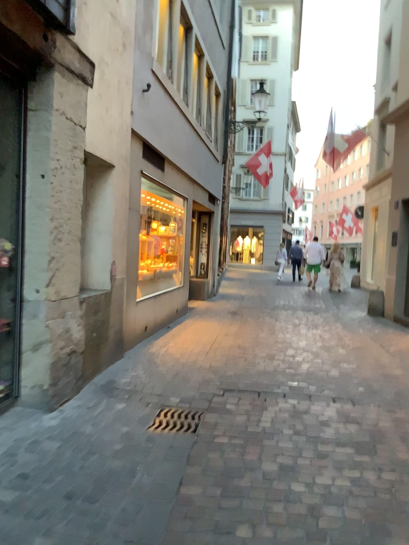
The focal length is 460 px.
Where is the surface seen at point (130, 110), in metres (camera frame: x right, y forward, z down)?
(-0.76, 4.72, -1.61)

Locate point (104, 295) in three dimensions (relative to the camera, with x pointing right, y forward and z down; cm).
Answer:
(-99, 453, 29)

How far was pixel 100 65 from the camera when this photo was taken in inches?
162

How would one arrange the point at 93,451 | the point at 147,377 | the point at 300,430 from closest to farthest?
the point at 93,451, the point at 300,430, the point at 147,377

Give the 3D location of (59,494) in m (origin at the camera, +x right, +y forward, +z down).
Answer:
(-0.74, 2.35, 1.17)

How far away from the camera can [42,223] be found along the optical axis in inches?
133

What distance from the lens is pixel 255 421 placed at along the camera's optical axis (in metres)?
3.54

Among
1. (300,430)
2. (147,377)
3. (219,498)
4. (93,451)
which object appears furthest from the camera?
(147,377)

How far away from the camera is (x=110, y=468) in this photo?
267cm

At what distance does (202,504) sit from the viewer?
2.36m

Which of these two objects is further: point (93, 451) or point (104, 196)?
point (104, 196)

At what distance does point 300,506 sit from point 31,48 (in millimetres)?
3205

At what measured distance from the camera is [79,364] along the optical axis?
384 centimetres

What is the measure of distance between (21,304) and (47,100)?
1.53 metres

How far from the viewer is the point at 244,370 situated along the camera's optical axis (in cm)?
499

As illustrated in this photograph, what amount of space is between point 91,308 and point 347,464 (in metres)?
2.47

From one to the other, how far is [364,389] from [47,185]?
3463 millimetres

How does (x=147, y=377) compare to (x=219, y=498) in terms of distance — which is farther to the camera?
(x=147, y=377)

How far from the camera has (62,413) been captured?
3.40 m

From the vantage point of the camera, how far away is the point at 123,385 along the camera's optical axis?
13.8ft

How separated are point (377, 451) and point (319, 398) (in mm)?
1066

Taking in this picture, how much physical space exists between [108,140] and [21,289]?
5.79 ft
